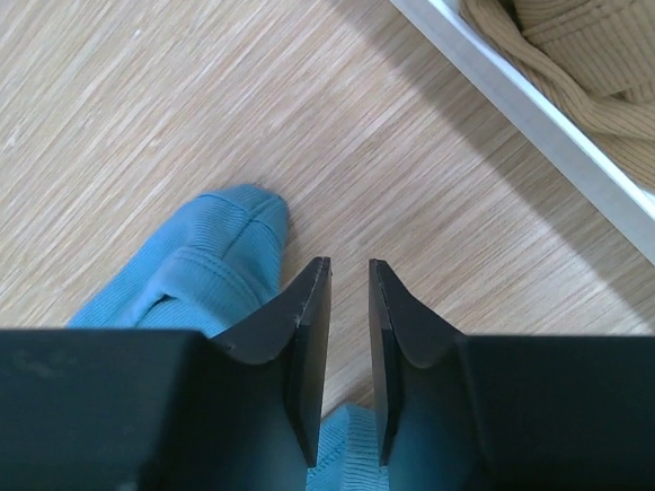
- If the tan cloth at (x=608, y=28) were knocked straight sideways toward the closer of the photo's left and right edges, which edge would it head for, left or right?
- Right.
- In a left-right mirrored copy of this photo, which side shows the tan cloth at (x=608, y=28), right or left?
- Left.
